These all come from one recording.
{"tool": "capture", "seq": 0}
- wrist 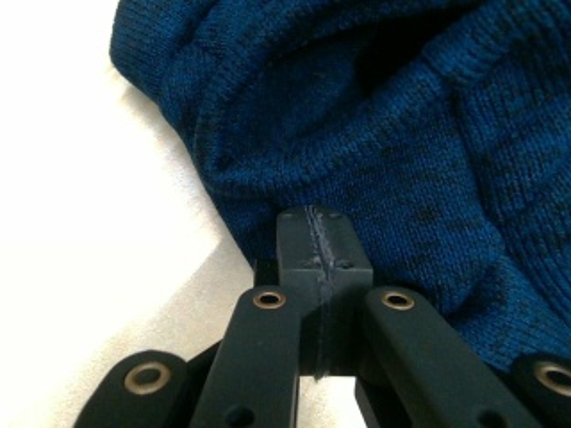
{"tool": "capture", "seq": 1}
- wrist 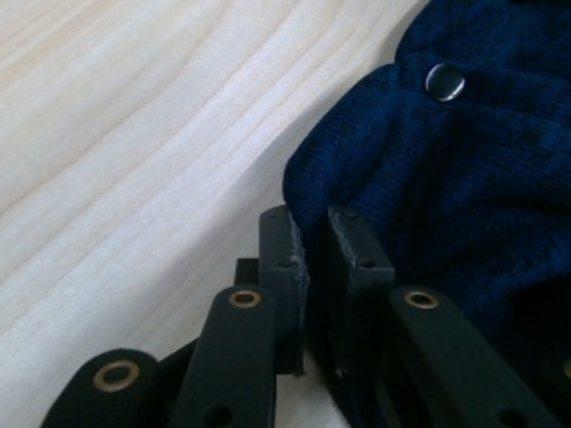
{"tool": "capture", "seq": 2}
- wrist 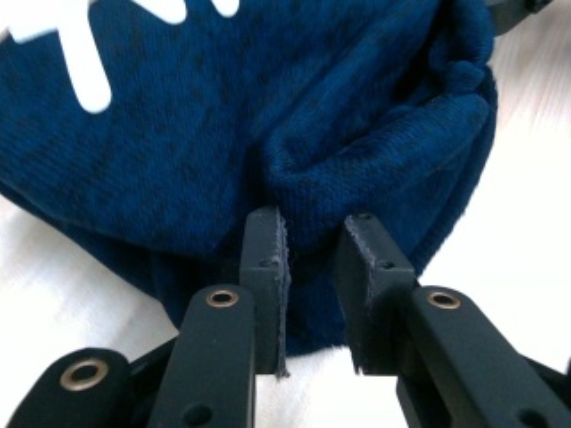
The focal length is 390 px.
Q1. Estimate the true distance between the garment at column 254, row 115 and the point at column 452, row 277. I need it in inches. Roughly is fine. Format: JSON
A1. {"result_in": 4}

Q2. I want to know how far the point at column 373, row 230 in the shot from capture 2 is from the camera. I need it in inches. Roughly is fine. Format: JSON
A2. {"result_in": 3}

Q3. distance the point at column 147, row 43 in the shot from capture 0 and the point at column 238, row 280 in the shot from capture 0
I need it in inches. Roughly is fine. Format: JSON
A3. {"result_in": 3}

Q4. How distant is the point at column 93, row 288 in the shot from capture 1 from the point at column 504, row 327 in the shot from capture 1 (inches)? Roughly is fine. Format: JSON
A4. {"result_in": 4}

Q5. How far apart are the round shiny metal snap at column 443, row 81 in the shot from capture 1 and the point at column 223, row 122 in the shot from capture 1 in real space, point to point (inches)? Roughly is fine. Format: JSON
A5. {"result_in": 3}

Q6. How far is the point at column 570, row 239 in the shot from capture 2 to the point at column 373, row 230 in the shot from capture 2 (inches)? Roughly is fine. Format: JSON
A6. {"result_in": 6}

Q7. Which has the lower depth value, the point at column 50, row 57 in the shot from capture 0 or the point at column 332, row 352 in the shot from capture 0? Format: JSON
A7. {"result": "point at column 332, row 352 in the shot from capture 0"}

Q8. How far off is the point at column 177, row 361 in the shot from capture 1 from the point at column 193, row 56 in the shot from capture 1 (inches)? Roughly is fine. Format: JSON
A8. {"result_in": 4}

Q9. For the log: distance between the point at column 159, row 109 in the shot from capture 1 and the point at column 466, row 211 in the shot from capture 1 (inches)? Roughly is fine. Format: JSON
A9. {"result_in": 4}

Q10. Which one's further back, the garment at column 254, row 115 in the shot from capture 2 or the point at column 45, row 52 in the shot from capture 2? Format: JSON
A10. {"result": "garment at column 254, row 115 in the shot from capture 2"}

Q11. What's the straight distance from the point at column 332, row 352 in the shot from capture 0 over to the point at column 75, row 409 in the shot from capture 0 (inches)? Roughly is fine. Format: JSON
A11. {"result_in": 3}

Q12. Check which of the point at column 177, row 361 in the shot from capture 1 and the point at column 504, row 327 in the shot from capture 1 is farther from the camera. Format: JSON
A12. {"result": "point at column 504, row 327 in the shot from capture 1"}

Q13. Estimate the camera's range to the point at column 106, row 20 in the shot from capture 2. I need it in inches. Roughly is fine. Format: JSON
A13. {"result_in": 4}

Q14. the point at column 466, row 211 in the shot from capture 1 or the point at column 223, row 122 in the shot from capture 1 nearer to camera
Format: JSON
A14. {"result": "point at column 466, row 211 in the shot from capture 1"}

